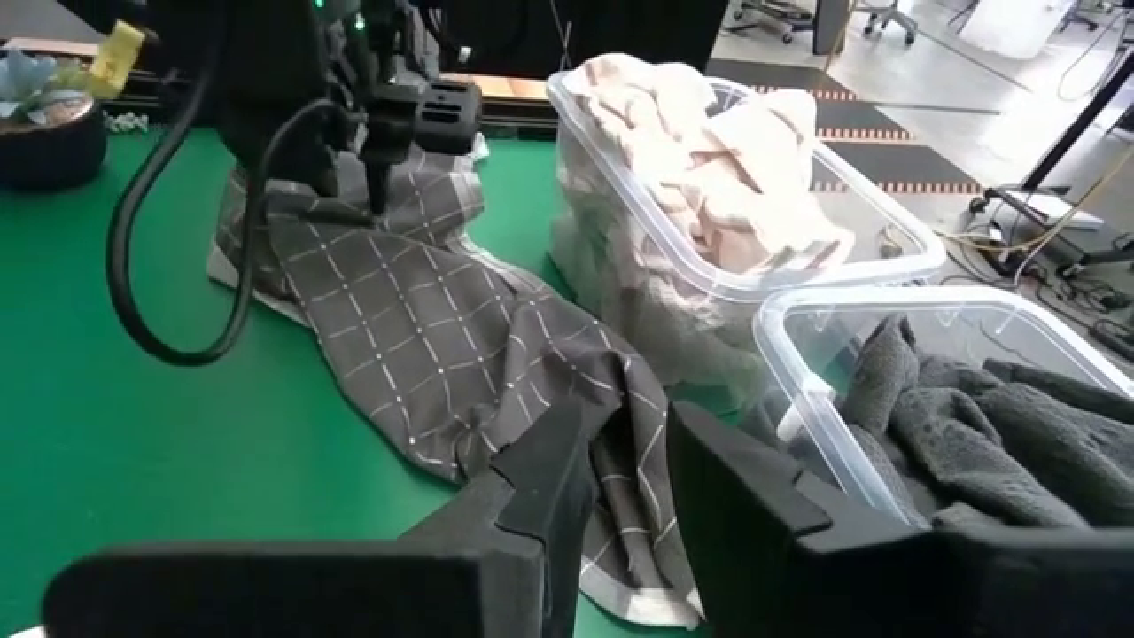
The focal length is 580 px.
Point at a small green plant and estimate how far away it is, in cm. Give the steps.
Location: (41, 82)
Endpoints: (36, 122), (46, 58)
Size in the image = √((46 - 36)² + (122 - 58)²) = 65 px
True size ≈ 4.7 cm
Distance = focal length · true size / size in the image = 580 · 4.7 / 65 = 41.9 cm
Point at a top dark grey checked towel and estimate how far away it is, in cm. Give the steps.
Location: (458, 346)
Endpoints: (417, 463), (587, 314)
Size in the image = √((587 - 417)² + (463 - 314)²) = 226 px
True size ≈ 15.2 cm
Distance = focal length · true size / size in the image = 580 · 15.2 / 226 = 39.0 cm
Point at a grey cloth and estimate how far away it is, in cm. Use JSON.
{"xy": [1005, 427], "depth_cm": 25.8}
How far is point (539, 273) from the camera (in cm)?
48.6
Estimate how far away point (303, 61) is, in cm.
23.9
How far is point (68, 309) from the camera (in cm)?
37.0
